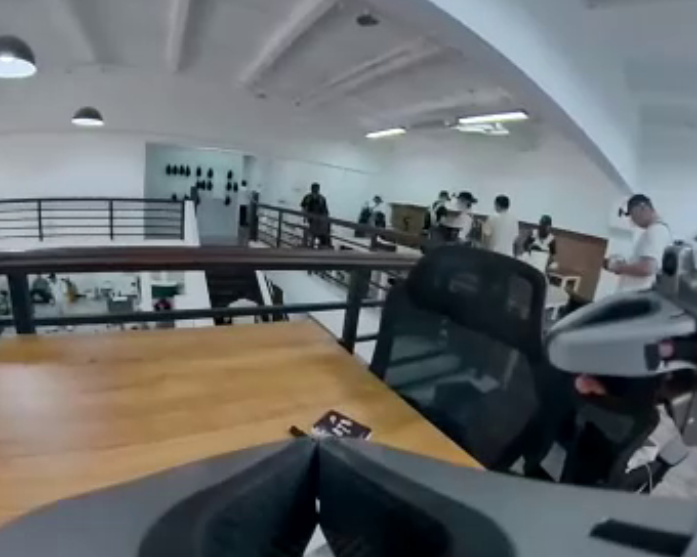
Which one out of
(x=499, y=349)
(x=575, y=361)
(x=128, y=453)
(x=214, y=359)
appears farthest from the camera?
(x=214, y=359)

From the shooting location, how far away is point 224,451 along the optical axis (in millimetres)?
479

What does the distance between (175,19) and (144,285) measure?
16.141 ft

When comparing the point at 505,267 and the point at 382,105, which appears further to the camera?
the point at 382,105

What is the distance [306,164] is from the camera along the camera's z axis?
269.23 inches

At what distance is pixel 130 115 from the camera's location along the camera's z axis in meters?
4.471

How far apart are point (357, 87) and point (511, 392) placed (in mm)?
5909

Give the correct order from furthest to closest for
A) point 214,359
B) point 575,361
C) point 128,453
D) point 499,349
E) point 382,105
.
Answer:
point 382,105, point 214,359, point 499,349, point 128,453, point 575,361

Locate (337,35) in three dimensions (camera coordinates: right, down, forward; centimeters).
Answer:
(-8.9, -338.4, 371.2)

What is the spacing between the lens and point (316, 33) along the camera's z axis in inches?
143.96

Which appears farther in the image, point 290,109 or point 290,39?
point 290,109

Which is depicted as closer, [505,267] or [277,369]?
[505,267]

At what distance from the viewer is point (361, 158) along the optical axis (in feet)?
24.379

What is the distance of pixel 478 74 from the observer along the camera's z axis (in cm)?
416.0

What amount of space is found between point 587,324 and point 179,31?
17.927 ft

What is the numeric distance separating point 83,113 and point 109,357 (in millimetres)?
5138

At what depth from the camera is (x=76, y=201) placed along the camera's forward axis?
174.01 inches

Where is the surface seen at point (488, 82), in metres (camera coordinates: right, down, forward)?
(2.274, -3.112, 4.343)

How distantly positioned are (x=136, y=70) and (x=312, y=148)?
3.963 metres

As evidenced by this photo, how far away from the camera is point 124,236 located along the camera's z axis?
16.773ft

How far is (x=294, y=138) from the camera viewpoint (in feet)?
21.250

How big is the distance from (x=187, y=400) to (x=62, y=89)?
21.216 ft

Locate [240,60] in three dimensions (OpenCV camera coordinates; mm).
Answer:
(-1786, -3843, 4590)
